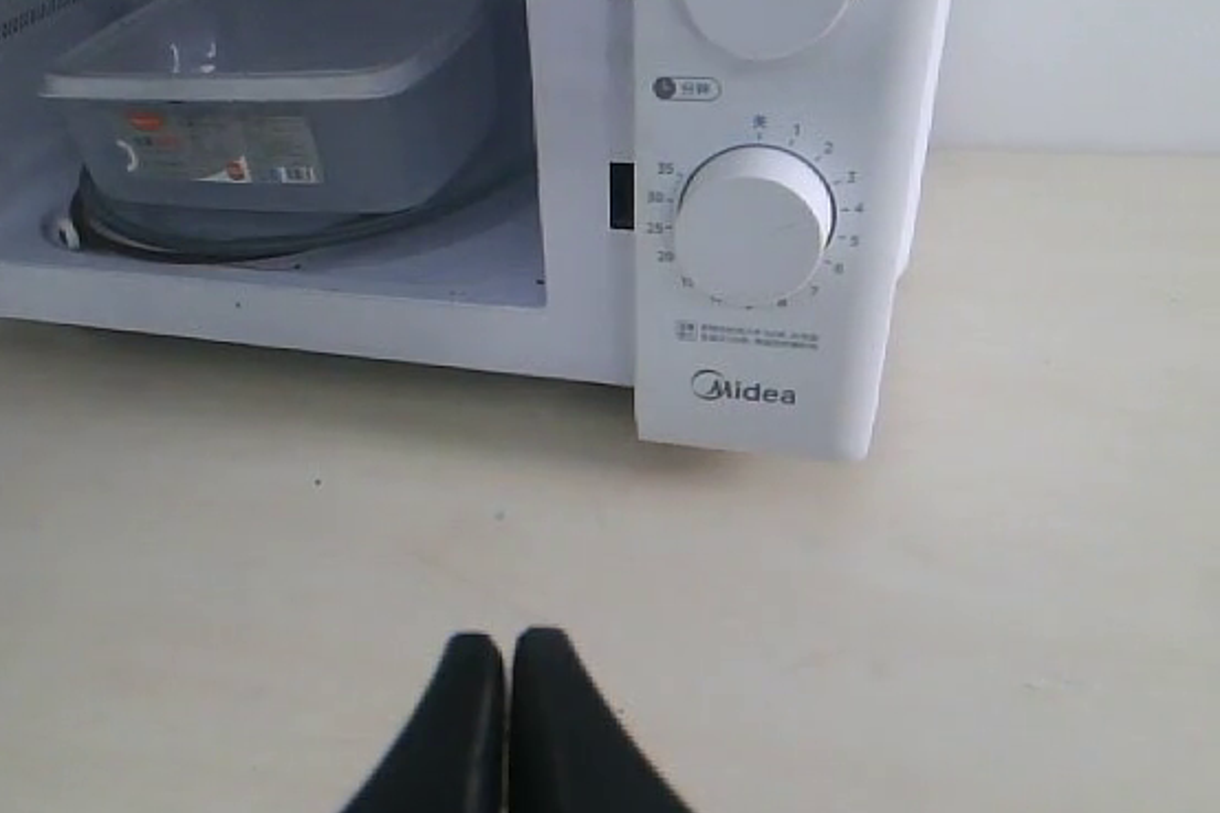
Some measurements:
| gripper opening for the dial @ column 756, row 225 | 1.7 inches. |
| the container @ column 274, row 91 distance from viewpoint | 16.9 inches. |
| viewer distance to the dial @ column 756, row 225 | 12.2 inches. |
